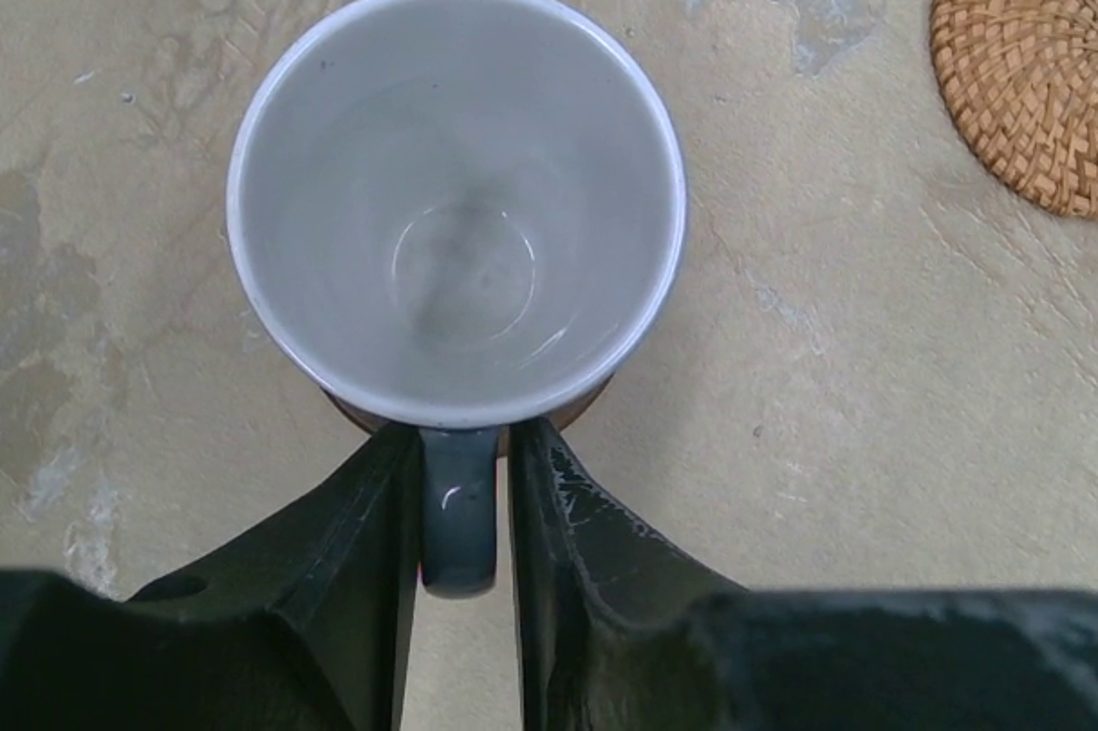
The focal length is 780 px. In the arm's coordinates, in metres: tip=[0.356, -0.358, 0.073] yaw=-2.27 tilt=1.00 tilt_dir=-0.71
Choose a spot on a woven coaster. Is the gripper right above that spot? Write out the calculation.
Woven coaster: at (1097, 17)
Spot straight below the gripper: (469, 436)
Offset right in the image ~ 0.176 m
Offset up in the image ~ 0.118 m
Image right, in the arm's axes = (cos(yaw), sin(yaw)) = (cos(-2.27), sin(-2.27)) = (-0.644, -0.765)
Image up, in the arm's axes = (-sin(yaw), cos(yaw)) = (0.765, -0.644)
Move = offset right * image right + offset up * image up = 0.176 * (-0.644, -0.765) + 0.118 * (0.765, -0.644) = (-0.023, -0.211) m
New position = tip + move = (0.356, -0.358) + (-0.023, -0.211) = (0.333, -0.569) m
Length of the move = sqrt((-0.023)**2 + (-0.211)**2) = 0.212 m
Lined up (within 0.02 m)? 0.212 >= 0.02, so no
